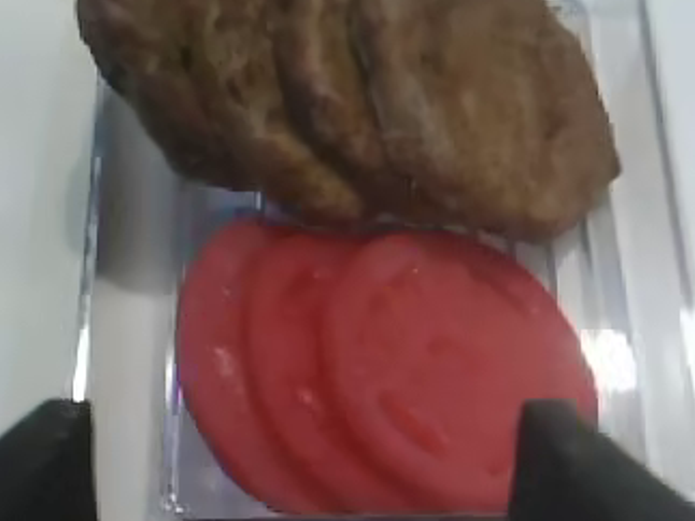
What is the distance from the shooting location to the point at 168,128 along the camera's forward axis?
27.3 cm

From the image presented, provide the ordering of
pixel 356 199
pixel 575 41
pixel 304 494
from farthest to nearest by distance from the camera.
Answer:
1. pixel 575 41
2. pixel 356 199
3. pixel 304 494

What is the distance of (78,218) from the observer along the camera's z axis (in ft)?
1.097

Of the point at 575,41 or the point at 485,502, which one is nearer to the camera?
the point at 485,502

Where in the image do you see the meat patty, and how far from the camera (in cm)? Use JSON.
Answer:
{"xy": [485, 91], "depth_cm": 29.2}

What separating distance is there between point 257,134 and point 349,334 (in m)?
0.057

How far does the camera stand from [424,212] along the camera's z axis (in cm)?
28.8

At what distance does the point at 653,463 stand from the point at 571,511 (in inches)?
8.35

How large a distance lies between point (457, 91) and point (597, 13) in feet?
0.314

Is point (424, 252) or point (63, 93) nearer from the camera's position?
point (424, 252)

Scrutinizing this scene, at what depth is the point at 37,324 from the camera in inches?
12.62

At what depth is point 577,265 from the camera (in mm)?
320

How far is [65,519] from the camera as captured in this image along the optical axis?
106 millimetres

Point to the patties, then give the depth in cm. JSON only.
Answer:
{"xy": [345, 69], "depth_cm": 28.2}

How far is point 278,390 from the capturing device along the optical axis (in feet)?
0.850

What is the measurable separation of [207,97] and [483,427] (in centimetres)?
11.1

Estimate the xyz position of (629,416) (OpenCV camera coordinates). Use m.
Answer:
(0.080, 0.044, 0.302)

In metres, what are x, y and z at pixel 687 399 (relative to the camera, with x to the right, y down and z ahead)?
(0.096, 0.039, 0.303)

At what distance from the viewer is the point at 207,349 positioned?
0.862 ft
